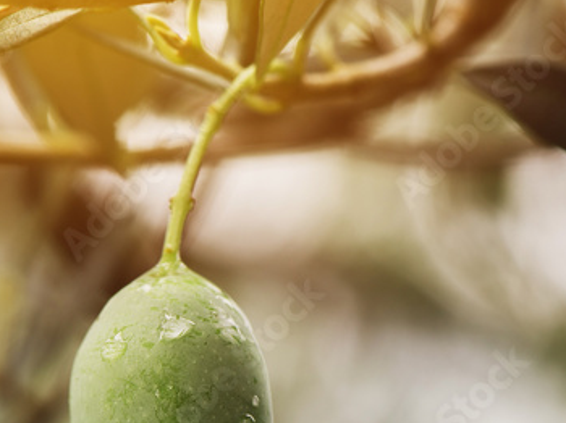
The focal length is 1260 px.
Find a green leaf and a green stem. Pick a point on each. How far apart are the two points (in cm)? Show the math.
Green leaf: pixel (12, 34), depth ≈ 10.1 cm
Green stem: pixel (198, 157), depth ≈ 11.0 cm
Difference in the image plane ≈ 1.8 cm
Depth difference = 11.0 − 10.1 = 0.9 cm
Total distance = √(difference in the image plane² + depth difference²) = √(1.8² + 0.9²) = 2.0 cm
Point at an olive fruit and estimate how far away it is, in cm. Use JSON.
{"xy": [173, 406], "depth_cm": 10.5}
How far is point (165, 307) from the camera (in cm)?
10.8
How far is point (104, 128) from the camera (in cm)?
15.1
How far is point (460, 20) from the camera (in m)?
0.128
